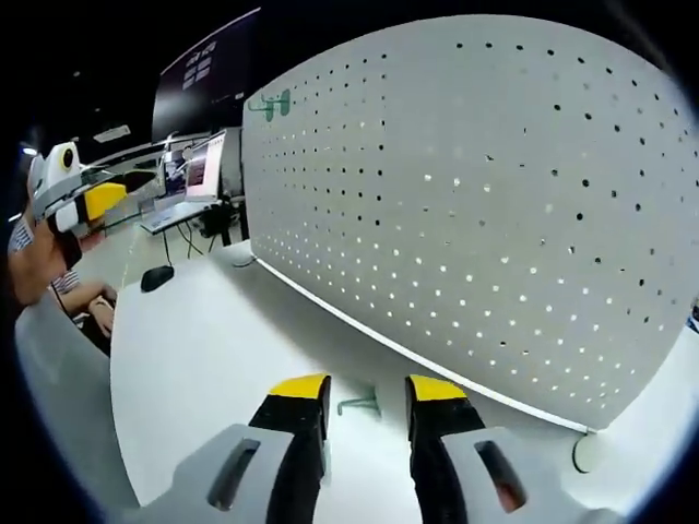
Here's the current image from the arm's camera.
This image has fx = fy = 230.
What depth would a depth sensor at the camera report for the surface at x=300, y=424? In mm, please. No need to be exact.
~63 mm
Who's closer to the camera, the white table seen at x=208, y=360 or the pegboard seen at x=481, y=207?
The pegboard
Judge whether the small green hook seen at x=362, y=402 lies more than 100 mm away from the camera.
Yes
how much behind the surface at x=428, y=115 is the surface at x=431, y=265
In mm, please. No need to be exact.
~50 mm
